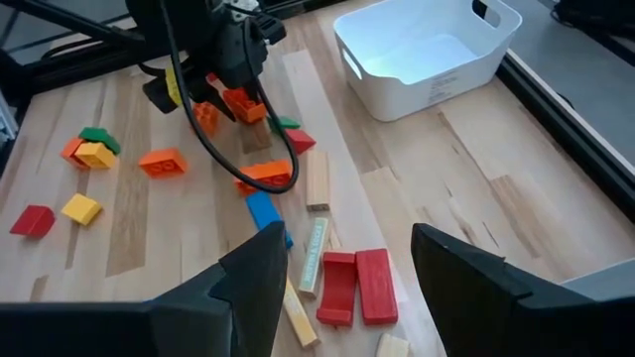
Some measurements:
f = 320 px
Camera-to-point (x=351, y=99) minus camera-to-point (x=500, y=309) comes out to 15.6 inches.
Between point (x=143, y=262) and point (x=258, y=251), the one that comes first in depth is point (x=258, y=251).
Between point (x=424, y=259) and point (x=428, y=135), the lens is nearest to point (x=424, y=259).
